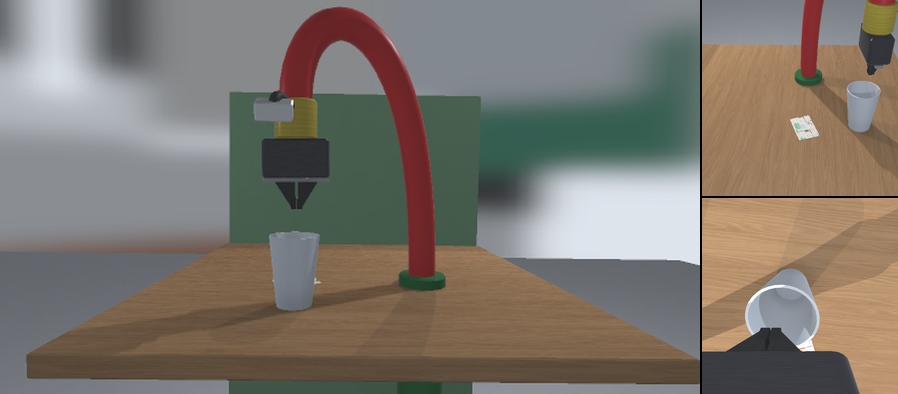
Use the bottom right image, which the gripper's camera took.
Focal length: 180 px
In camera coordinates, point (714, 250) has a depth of 0.276 m.
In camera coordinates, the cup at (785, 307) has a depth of 0.277 m.
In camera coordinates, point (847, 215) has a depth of 0.251 m.
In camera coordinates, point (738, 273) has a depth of 0.289 m.
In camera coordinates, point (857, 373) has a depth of 0.364 m.
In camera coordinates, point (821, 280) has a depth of 0.289 m.
